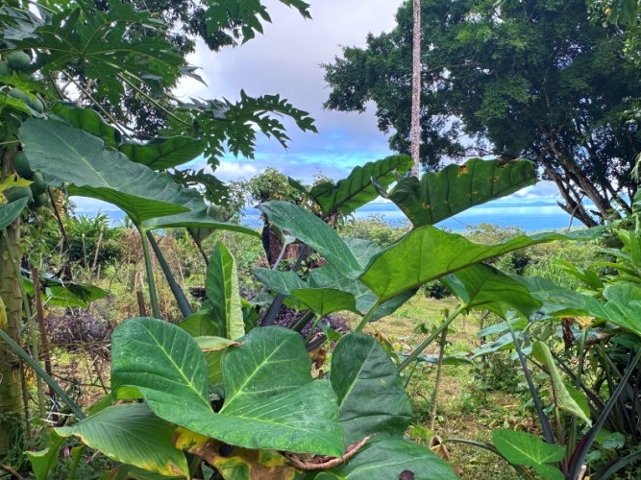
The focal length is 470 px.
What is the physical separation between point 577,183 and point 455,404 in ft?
35.5

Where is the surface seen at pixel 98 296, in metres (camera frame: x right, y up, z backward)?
(-0.61, -0.15, -1.30)

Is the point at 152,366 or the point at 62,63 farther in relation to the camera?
the point at 62,63

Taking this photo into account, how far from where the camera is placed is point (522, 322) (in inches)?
54.2

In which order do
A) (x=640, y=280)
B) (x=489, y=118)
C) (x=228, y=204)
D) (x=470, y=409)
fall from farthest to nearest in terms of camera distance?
(x=489, y=118) → (x=470, y=409) → (x=640, y=280) → (x=228, y=204)

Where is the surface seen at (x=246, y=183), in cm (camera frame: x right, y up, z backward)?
(-89, 68, -568)

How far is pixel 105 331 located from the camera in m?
1.83

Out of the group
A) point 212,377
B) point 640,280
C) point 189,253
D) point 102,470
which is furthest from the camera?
point 189,253

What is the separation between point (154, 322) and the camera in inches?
19.8

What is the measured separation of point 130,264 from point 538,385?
397 cm

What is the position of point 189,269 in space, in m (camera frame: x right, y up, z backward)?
(-1.35, -0.30, -4.90)

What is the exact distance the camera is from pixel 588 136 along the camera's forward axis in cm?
982

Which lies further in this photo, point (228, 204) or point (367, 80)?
point (367, 80)

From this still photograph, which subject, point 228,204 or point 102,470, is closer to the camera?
point 102,470

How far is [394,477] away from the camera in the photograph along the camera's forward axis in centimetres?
44

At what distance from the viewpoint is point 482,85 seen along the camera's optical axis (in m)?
11.5

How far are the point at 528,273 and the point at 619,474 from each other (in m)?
5.15

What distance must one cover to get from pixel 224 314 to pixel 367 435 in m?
0.27

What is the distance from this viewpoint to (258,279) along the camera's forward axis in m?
0.67

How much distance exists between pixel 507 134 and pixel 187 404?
11.9m

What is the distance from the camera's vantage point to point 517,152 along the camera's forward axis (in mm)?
11148

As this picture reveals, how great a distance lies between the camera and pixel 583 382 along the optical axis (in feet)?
5.10

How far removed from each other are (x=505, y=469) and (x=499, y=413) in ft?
2.02
